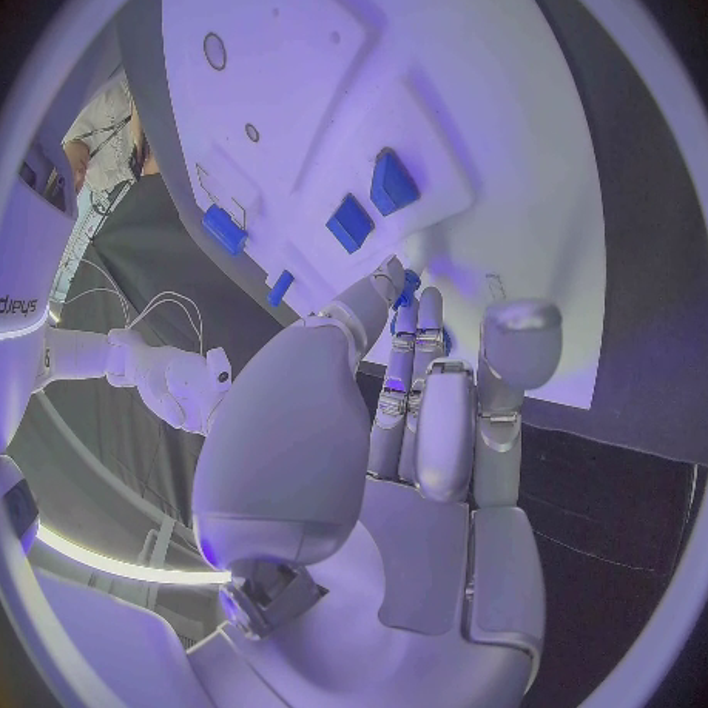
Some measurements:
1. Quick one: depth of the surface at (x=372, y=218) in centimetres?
11.4
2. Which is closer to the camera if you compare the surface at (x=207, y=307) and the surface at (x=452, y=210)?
surface at (x=452, y=210)
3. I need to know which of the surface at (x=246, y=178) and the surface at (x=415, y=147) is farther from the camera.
surface at (x=246, y=178)
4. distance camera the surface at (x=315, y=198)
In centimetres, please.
13.3
